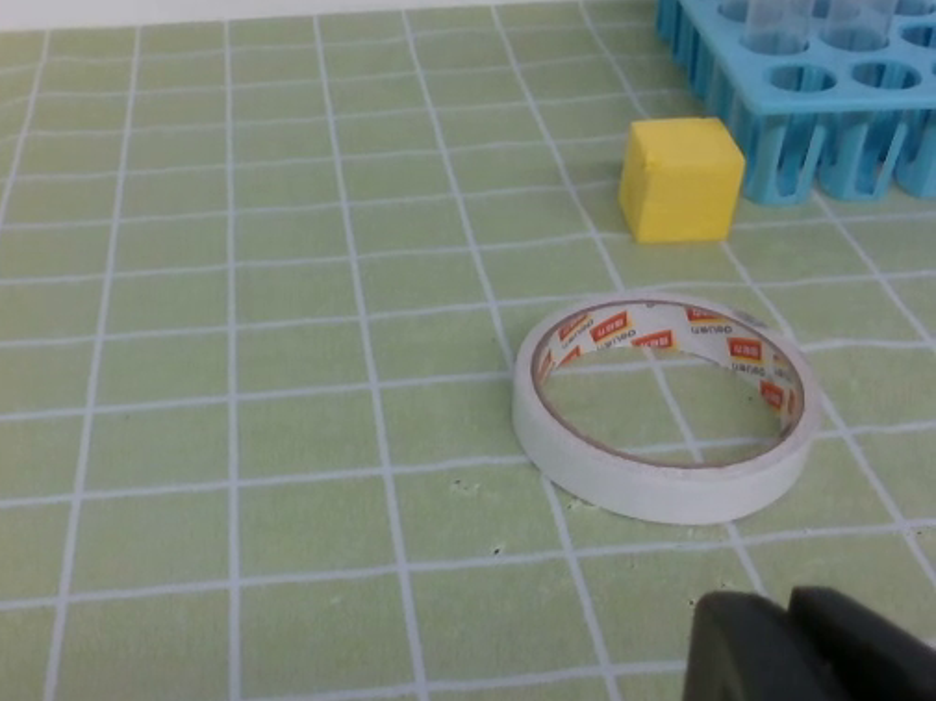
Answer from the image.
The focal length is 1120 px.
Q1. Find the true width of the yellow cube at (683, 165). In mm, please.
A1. It's about 48 millimeters across.

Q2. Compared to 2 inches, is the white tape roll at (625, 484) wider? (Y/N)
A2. Y.

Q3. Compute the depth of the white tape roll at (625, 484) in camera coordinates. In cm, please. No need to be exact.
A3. Maybe 34 centimeters.

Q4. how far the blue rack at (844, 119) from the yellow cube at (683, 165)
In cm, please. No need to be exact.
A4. Looks like 7 centimeters.

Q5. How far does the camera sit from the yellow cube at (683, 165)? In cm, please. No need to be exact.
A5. Its depth is about 44 centimeters.

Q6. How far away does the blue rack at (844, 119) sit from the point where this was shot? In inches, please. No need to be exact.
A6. That's 18 inches.

